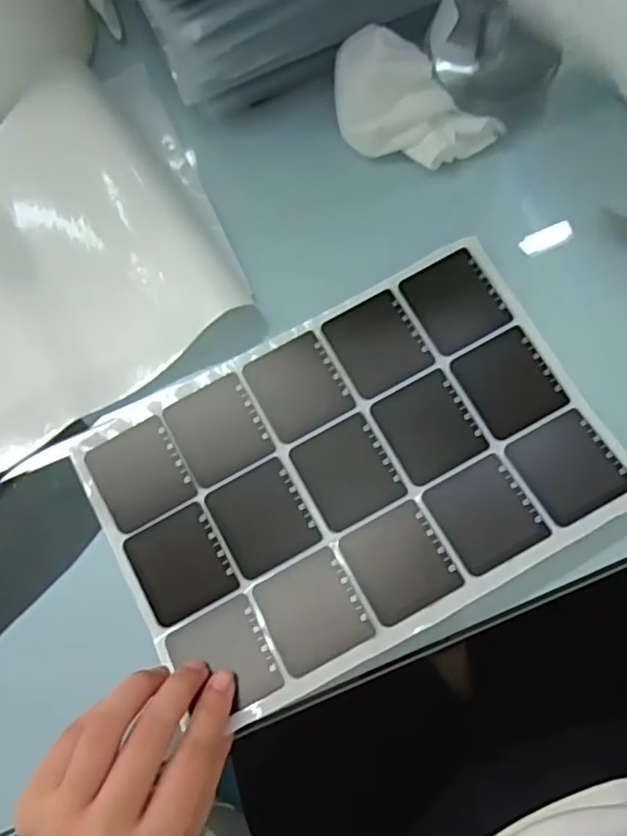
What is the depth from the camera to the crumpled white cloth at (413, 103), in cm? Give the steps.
Edge pixels: (346, 39), (474, 156)
True span across the line of sight ≈ 10.4 cm
Span in the image = √((474 − 346)² + (156 − 39)²) = 173 px
Focal length ≈ 600 px
Distance from the camera = focal length × true span / span in the image = 600 × 10.4 / 173 = 36.1 cm
